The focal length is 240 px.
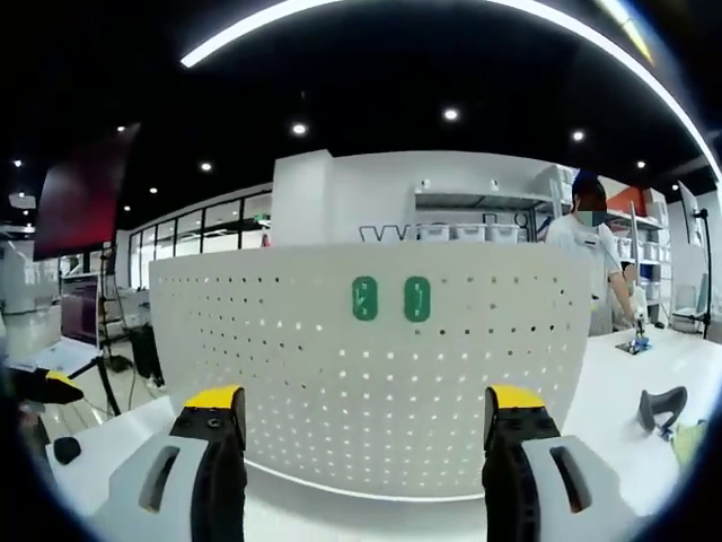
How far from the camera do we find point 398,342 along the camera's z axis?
9.22 inches

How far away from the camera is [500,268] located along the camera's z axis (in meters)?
0.209

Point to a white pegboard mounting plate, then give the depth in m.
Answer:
(373, 373), 0.241 m

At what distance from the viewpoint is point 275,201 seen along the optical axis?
104.33 inches

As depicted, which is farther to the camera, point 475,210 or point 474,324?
point 475,210

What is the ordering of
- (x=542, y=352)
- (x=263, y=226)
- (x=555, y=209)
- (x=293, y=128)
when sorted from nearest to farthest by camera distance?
(x=542, y=352) < (x=555, y=209) < (x=293, y=128) < (x=263, y=226)

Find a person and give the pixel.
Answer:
(588, 254)

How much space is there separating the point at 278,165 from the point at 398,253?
3037mm

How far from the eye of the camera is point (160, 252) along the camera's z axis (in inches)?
159.16

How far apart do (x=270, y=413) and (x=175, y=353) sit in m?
0.228

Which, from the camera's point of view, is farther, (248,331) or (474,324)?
(248,331)

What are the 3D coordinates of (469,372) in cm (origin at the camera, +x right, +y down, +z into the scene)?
(11.0, 9.7, 21.9)

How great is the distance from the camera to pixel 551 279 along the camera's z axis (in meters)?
0.196

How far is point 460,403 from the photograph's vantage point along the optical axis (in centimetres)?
22.2

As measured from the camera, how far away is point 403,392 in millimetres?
235

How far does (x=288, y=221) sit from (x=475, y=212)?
215.5 centimetres

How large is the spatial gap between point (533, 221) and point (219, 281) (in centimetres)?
305.3

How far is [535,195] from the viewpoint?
1821 millimetres

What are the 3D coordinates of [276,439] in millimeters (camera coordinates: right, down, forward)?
(-129, 237, 278)
